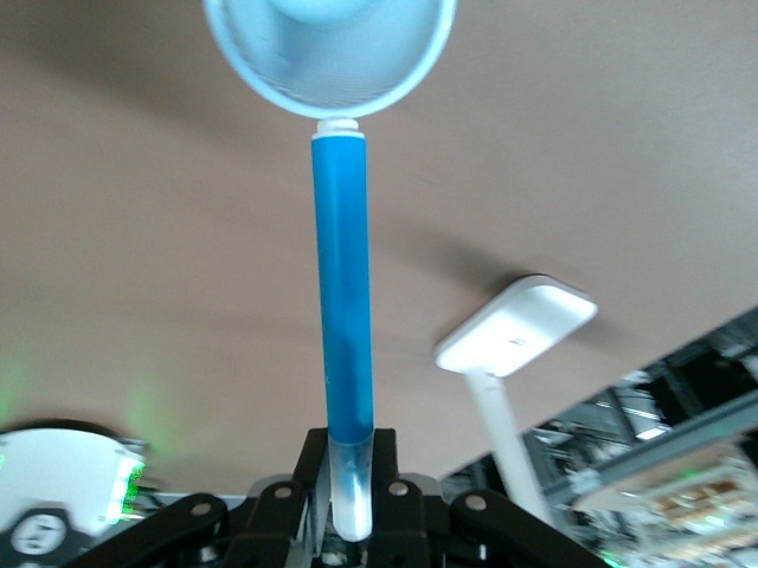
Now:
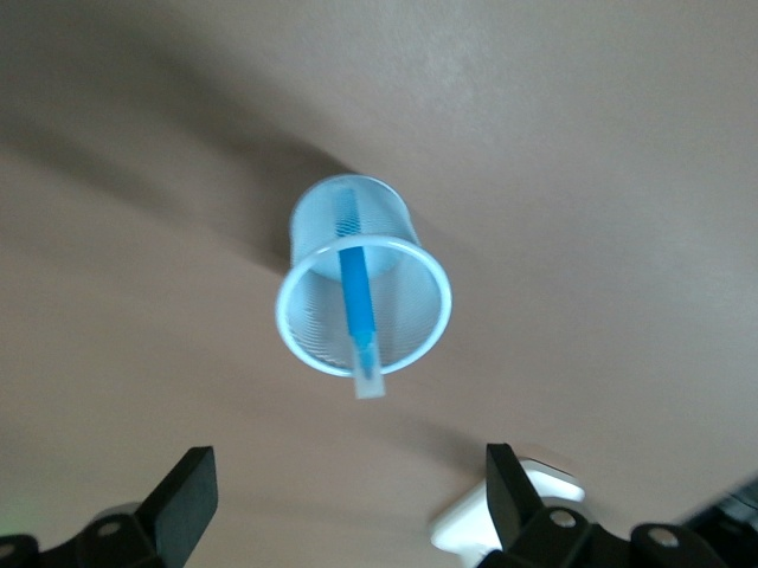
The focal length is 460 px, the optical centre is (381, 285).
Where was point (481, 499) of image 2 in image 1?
[488, 318]
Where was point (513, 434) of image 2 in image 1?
[522, 246]
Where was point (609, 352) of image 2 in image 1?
[646, 137]
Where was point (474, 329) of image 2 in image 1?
[485, 103]
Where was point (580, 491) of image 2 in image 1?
[594, 307]
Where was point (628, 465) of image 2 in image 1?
[646, 281]
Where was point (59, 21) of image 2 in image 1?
out of view
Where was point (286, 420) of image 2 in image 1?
[270, 229]
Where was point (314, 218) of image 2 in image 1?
out of view
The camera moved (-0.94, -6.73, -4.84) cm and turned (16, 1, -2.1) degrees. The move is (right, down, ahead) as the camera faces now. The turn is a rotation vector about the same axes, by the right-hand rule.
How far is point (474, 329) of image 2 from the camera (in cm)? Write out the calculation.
Match in image 1: (485, 103)
Lens distortion: small
Corrected for the turn = (485, 103) rotated by (-16, -1, 2.1) degrees = (474, 244)
Parallax in y = 244 - 329 = -85 px
Pixels from centre = 244 - 285 = -41 px
Depth = (focal length * move down - pixels from centre * move ahead) / parallax = (460 * (-6.73) - (-41) * (-4.84)) / (-85) = (-3095.8 - 198.44) / (-85) = -3294.24 / (-85) = 38.8 cm
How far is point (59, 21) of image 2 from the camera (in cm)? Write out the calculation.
Match in image 1: out of view, so can't triangulate
Estimated depth ≈ 22.8 cm
